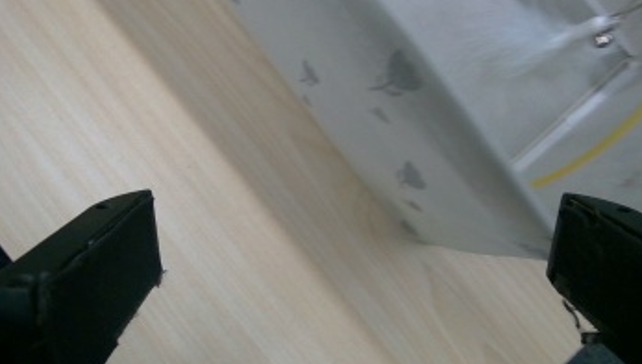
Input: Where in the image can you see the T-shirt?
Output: Not in the image
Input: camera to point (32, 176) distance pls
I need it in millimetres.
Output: Approx. 325 mm
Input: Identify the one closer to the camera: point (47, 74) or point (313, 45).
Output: Point (313, 45)
